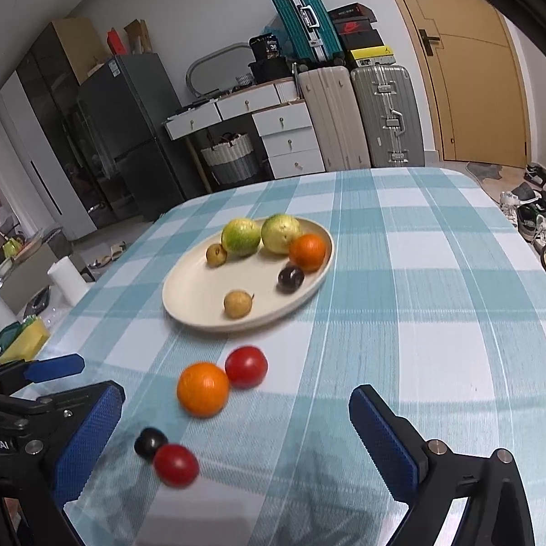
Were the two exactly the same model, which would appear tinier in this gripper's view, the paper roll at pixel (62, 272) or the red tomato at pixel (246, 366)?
The paper roll.

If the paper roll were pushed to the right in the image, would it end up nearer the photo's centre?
Yes.

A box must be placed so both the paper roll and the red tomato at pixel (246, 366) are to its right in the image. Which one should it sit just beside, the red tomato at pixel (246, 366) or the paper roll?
The paper roll.

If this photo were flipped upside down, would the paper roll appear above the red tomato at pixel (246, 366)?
No.

